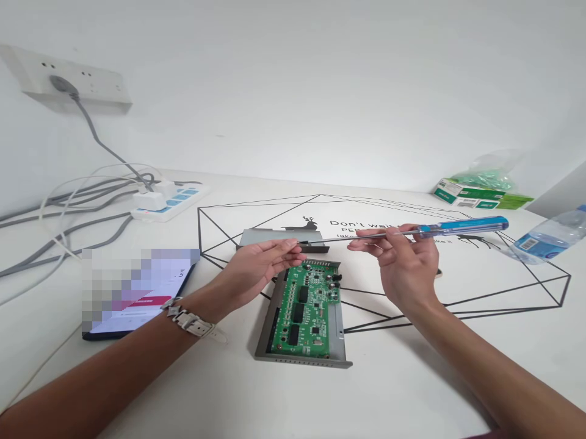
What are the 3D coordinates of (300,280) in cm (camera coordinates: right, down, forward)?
(1.4, 13.2, 31.8)

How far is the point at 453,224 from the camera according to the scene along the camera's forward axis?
0.675 ft

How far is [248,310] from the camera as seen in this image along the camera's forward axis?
27.2cm

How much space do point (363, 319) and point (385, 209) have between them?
465 mm

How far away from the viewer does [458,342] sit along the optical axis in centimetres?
17.8

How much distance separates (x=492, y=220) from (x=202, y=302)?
329mm

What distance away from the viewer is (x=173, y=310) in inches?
7.74

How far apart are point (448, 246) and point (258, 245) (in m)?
0.474

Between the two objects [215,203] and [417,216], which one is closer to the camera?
[215,203]

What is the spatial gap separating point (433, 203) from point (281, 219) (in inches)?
24.25

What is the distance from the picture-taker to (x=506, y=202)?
2.257 feet

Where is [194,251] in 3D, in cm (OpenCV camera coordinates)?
(-17.1, 7.4, 35.6)

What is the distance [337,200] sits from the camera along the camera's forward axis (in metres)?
0.637

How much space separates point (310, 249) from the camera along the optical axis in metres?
0.381

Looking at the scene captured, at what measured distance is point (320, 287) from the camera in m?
0.308

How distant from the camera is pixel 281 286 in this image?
0.941ft

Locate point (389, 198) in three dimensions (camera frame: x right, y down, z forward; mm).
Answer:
(369, -104, 710)

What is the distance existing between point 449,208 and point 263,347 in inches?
31.80

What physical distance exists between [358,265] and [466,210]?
64.1cm
